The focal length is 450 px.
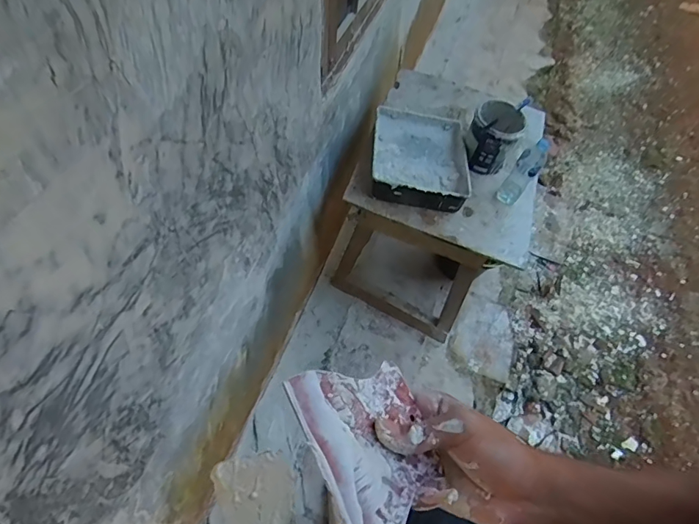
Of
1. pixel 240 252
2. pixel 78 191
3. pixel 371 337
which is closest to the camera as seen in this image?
pixel 78 191

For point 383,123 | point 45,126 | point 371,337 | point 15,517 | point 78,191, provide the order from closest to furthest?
point 45,126, point 78,191, point 15,517, point 383,123, point 371,337

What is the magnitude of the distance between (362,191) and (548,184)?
1.499 metres

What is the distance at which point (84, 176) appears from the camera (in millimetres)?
452

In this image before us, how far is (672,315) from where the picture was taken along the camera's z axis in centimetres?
194.8

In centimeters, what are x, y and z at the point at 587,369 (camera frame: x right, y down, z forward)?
(95.5, 43.1, 177.3)

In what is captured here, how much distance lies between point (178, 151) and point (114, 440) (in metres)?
0.429

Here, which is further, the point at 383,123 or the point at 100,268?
the point at 383,123

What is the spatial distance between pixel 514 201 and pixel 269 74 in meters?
0.867

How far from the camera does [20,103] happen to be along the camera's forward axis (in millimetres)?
364

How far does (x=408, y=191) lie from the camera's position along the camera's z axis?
1.224 metres

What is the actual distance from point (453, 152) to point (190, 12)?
3.375 ft

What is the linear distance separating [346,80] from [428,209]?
0.434 m

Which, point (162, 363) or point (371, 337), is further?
point (371, 337)

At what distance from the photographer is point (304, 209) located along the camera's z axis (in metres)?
1.264

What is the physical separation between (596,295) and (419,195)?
1230mm

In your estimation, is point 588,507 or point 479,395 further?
point 479,395

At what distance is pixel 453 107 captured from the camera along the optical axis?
5.090 ft

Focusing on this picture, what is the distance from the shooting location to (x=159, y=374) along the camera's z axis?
74.1 cm

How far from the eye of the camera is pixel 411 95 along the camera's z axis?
5.190ft

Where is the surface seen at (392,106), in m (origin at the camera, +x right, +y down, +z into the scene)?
(0.146, -0.521, 1.504)

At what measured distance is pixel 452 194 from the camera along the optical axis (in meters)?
1.214

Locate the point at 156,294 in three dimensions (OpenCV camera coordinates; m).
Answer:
(-0.276, 0.047, 0.654)
